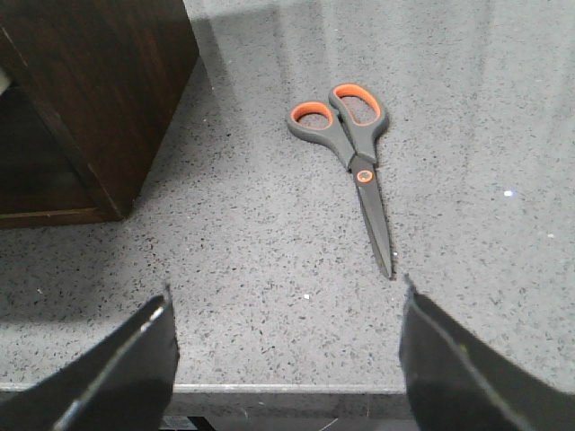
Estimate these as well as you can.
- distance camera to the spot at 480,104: 14.0 in
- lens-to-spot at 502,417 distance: 2.5 in
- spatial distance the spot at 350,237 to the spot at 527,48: 10.4 in
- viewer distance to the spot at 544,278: 9.5 in
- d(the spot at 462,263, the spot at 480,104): 6.3 in
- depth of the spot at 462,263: 10.1 in
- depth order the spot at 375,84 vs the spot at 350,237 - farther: The spot at 375,84
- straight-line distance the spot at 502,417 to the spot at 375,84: 14.5 in
